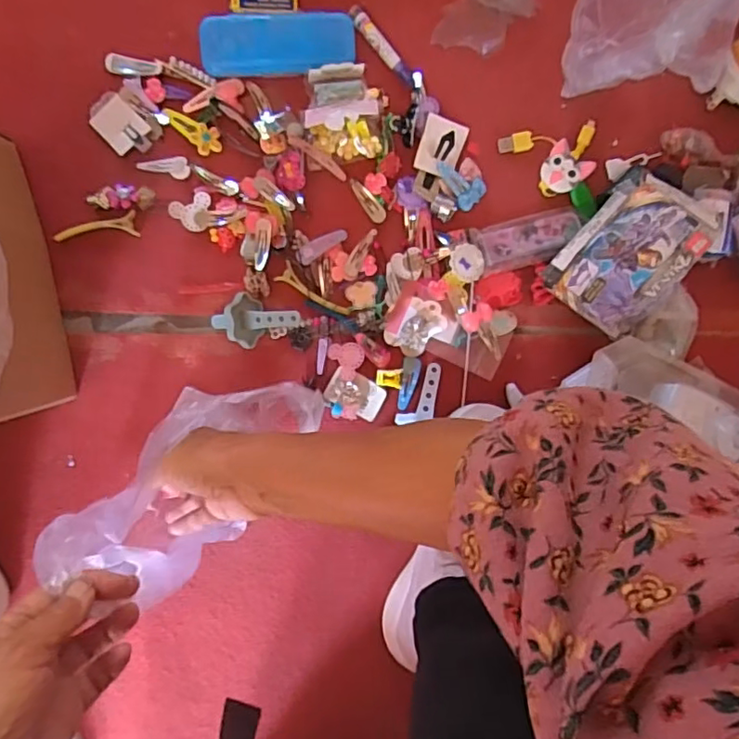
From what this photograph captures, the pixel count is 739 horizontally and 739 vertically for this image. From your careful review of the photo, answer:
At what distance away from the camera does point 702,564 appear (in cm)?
15.6

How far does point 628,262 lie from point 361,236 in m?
0.235

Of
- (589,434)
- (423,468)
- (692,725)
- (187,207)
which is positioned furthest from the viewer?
(187,207)

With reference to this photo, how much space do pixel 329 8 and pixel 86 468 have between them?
476 mm

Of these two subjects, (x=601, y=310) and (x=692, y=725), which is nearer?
(x=692, y=725)

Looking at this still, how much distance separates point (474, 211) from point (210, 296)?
0.258 metres

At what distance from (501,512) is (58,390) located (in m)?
0.458

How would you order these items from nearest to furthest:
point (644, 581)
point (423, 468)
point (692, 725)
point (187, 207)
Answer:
point (692, 725)
point (644, 581)
point (423, 468)
point (187, 207)

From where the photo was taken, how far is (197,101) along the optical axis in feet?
1.712

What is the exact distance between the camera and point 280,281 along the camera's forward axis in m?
0.533

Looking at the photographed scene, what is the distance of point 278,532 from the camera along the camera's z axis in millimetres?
559

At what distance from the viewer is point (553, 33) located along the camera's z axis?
0.534 m

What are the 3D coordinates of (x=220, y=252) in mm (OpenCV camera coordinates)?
(-136, -106, 533)

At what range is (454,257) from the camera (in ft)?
1.741

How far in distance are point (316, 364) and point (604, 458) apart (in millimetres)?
341

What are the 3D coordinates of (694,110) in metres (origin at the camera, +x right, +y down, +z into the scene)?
(0.300, -0.239, 0.538)

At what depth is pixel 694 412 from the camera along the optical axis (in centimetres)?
50.5

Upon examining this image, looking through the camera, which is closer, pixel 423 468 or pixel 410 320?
pixel 423 468

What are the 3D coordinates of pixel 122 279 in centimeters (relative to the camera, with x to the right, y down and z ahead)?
(-22.6, -8.2, 53.3)

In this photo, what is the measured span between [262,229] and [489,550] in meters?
0.392

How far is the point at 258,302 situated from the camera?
53.4 centimetres

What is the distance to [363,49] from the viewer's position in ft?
1.721
